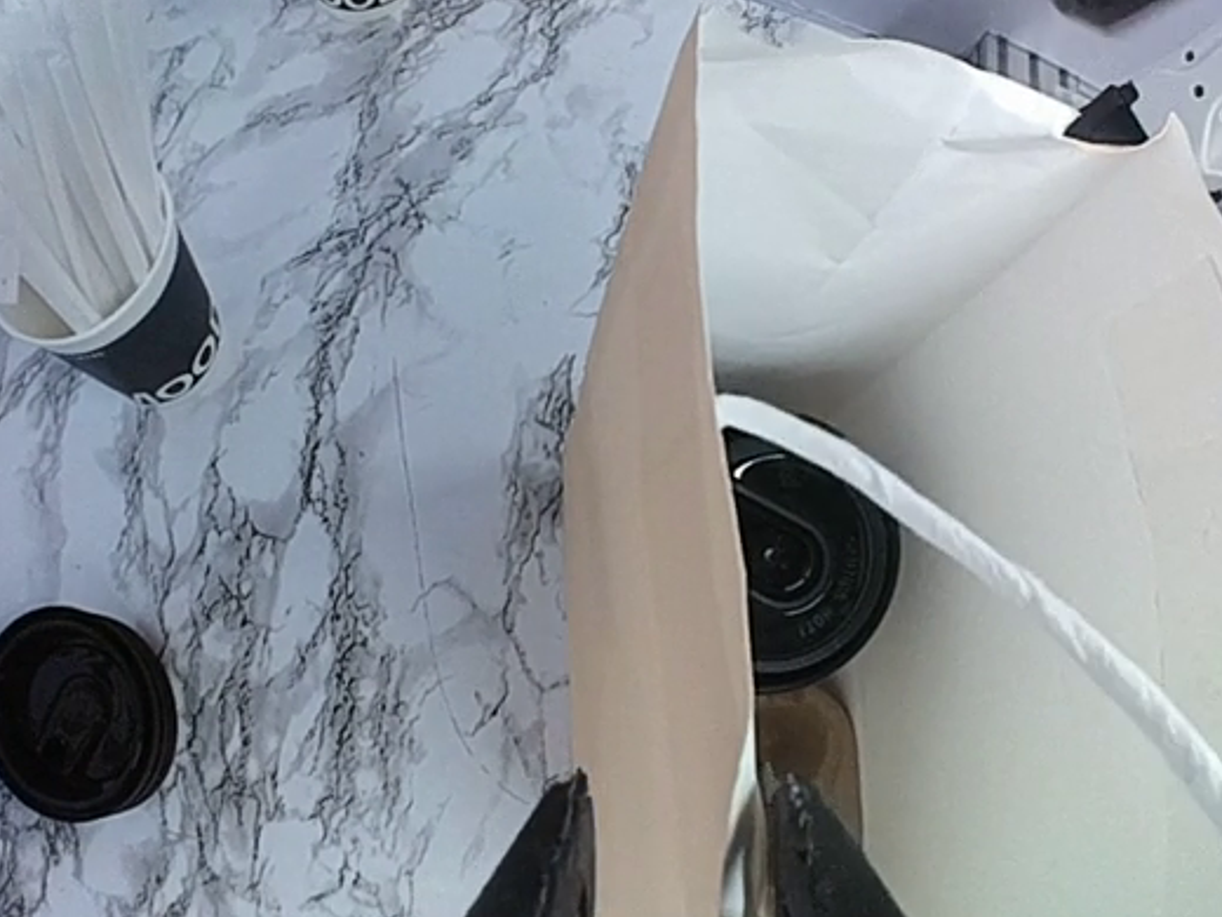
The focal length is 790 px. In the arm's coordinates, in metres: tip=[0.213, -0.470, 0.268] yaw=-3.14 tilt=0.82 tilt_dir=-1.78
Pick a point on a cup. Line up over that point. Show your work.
Cup: at (153, 349)
Going straight down, the gripper lands at: (560, 731)
Error right in the image ~ -0.180 m
Error up in the image ~ 0.139 m
Image right, in the arm's axes = (cos(yaw), sin(yaw)) = (cos(-3.14), sin(-3.14)) = (-1.000, -0.002)
Image up, in the arm's axes = (-sin(yaw), cos(yaw)) = (0.002, -1.000)
Move = error right * image right + error up * image up = -0.180 * (-1.000, -0.002) + 0.139 * (0.002, -1.000) = (0.180, -0.139) m
Goal = tip + move = (0.213, -0.470) + (0.180, -0.139) = (0.393, -0.609) m
Length of the move = sqrt(0.180**2 + (-0.139)**2) = 0.227 m
Lined up before the move (within 0.02 m)? 0.227 >= 0.02, so no
